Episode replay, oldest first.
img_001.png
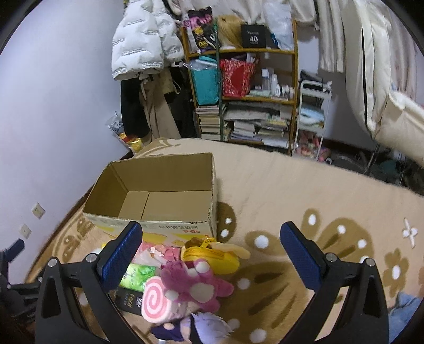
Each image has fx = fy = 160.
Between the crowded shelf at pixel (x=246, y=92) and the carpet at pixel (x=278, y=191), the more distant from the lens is the crowded shelf.
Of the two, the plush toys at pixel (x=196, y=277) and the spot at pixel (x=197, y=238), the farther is the spot at pixel (x=197, y=238).
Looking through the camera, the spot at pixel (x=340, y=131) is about 1.007 m away.
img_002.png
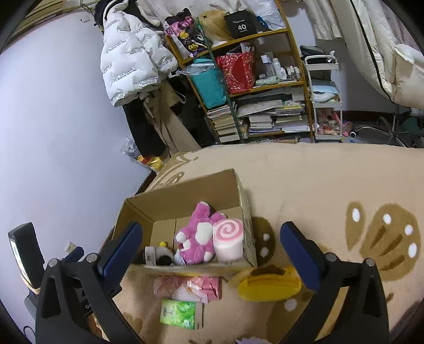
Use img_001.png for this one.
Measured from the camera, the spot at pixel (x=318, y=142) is 1.066 m away.
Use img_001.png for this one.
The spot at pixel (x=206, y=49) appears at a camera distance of 0.808 m.
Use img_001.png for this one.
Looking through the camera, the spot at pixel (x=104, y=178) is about 0.305 m away.
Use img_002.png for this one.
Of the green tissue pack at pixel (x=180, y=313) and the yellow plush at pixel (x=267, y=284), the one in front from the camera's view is the yellow plush.
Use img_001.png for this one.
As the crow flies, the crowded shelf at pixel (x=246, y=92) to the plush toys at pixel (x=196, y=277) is 1.040 m.
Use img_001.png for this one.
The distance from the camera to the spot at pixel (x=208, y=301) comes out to 0.187 m.
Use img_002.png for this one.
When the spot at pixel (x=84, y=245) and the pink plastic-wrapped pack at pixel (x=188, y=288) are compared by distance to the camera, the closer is the pink plastic-wrapped pack at pixel (x=188, y=288).
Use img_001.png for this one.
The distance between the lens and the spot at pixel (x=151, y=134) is 1.151 m.
